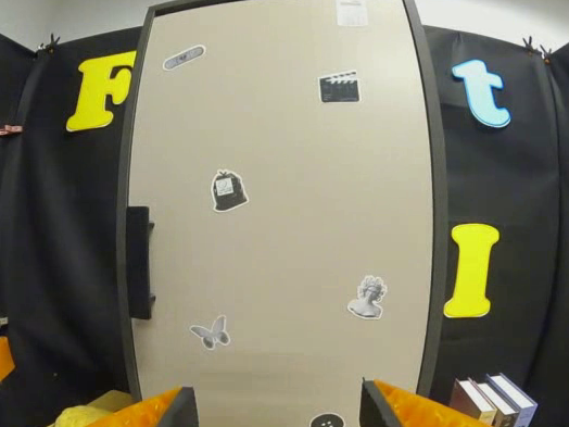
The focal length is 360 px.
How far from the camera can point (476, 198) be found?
0.927m

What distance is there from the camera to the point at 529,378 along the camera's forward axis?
0.776 m

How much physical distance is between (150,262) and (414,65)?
411 mm

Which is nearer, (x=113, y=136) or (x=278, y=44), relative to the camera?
(x=278, y=44)

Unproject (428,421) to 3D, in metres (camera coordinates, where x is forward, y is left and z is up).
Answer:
(0.091, -0.050, -0.078)

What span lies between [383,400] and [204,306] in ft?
1.001

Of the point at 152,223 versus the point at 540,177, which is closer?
the point at 152,223

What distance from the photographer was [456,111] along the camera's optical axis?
0.928 metres

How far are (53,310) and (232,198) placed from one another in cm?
107.6

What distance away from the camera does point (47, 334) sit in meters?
0.976

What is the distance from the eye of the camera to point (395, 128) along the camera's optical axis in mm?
352

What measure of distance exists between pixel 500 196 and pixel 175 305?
3.149ft

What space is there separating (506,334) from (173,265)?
105.9cm

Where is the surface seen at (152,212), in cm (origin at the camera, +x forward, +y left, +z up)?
(40.5, 16.1, 0.3)

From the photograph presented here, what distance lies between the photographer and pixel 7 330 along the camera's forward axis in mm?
896

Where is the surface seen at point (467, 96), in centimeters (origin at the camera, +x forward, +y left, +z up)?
(91.6, -56.4, 41.7)

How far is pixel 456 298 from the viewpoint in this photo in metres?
0.936

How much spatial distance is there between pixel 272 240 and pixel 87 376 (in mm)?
1123

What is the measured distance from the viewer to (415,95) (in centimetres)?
34.8

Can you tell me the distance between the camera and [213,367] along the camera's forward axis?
1.244 ft

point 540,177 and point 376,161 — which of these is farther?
point 540,177
